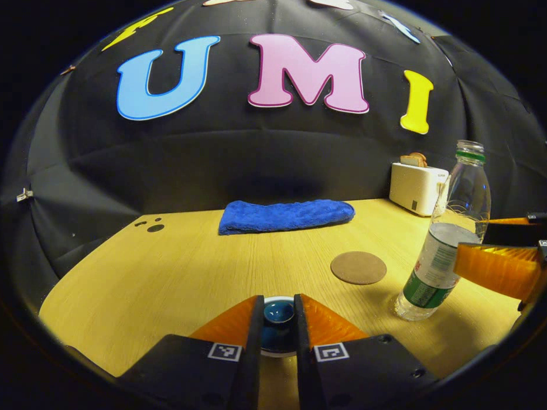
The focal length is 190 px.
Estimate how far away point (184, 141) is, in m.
0.446
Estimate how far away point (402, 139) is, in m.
0.501
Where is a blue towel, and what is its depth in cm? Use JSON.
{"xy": [247, 217], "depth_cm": 49.0}
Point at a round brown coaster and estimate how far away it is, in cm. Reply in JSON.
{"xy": [359, 268], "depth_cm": 26.2}
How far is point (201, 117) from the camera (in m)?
0.417
